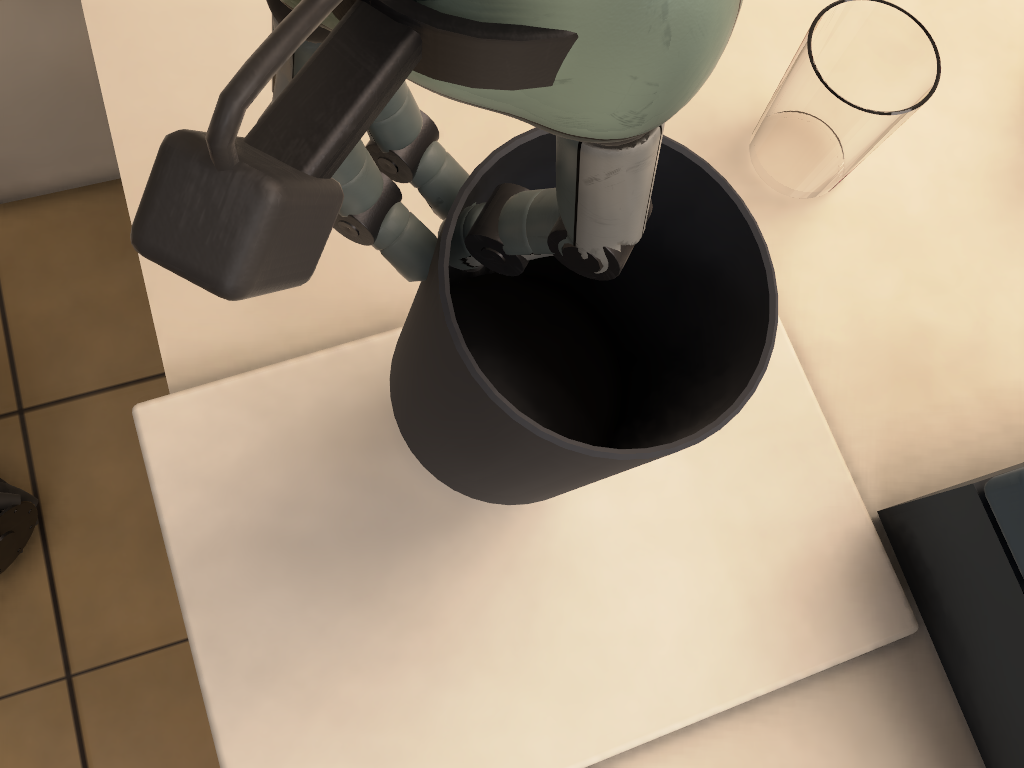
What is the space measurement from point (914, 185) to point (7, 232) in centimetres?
114.7

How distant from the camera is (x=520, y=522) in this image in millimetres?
406

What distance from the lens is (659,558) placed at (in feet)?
1.338

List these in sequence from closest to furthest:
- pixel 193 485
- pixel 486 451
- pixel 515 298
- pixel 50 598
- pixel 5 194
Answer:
1. pixel 486 451
2. pixel 515 298
3. pixel 193 485
4. pixel 50 598
5. pixel 5 194

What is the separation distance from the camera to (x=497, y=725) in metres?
0.379

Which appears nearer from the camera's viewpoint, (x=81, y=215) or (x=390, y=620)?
(x=390, y=620)

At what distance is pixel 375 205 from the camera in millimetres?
239

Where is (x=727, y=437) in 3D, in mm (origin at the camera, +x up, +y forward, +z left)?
(-26, 428, -106)

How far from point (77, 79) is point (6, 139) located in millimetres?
141

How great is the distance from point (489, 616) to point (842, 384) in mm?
223

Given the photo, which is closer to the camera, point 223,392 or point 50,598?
point 223,392

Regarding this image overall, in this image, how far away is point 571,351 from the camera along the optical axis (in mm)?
367

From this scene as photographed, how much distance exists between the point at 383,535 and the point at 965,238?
0.364m

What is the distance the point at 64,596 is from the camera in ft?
3.474

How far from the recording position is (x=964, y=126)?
20.31 inches

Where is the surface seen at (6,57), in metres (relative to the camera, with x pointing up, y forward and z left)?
(0.358, 0.955, 0.555)

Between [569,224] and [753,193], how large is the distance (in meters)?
0.317

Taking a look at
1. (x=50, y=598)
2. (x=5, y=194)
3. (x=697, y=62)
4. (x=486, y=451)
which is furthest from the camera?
(x=5, y=194)

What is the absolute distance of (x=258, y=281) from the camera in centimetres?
11.6

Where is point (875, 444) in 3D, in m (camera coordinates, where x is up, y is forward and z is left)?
(-0.031, 0.452, -0.189)

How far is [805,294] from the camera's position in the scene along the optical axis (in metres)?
0.473

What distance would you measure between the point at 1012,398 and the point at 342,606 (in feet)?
1.199

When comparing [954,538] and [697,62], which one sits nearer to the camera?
[697,62]
